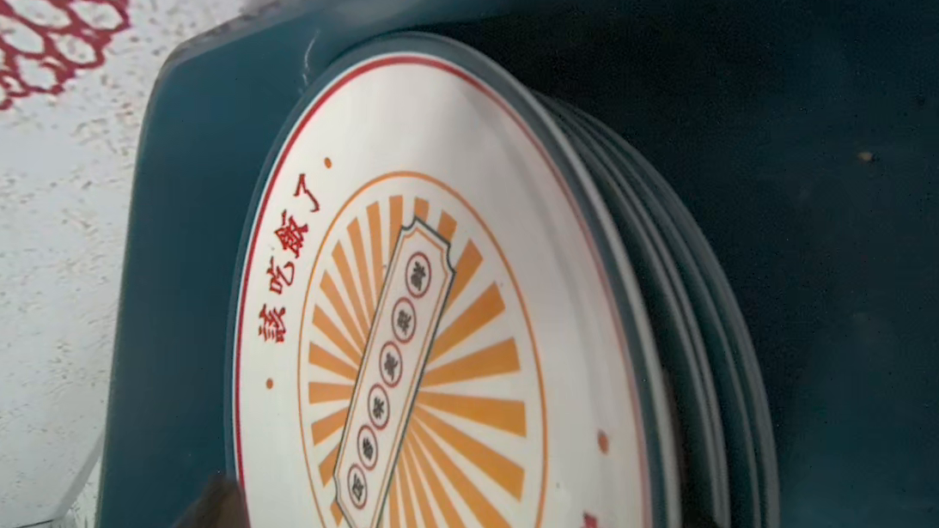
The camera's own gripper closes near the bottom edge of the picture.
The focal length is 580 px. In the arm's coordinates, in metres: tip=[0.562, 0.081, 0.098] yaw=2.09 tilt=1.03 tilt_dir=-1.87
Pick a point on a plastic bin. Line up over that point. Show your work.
Plastic bin: at (916, 9)
Spot straight below the gripper: (532, 487)
Gap right in the picture ≈ 0.065 m
Gap up in the picture ≈ 0.073 m
Picture right, in the arm's axes = (cos(yaw), sin(yaw)) = (cos(2.09), sin(2.09)) = (-0.496, 0.868)
Picture up, in the arm's axes = (-sin(yaw), cos(yaw)) = (-0.868, -0.496)
Move = gap right · picture right + gap up · picture up = 0.065 · (-0.496, 0.868) + 0.073 · (-0.868, -0.496) = (-0.096, 0.020) m
Goal = tip + move = (0.562, 0.081) + (-0.096, 0.020) = (0.466, 0.101) m
Distance to move = √((-0.096)² + 0.020²) = 0.098 m
Lined up already (within 0.02 m)? 0.098 ≥ 0.02, so no
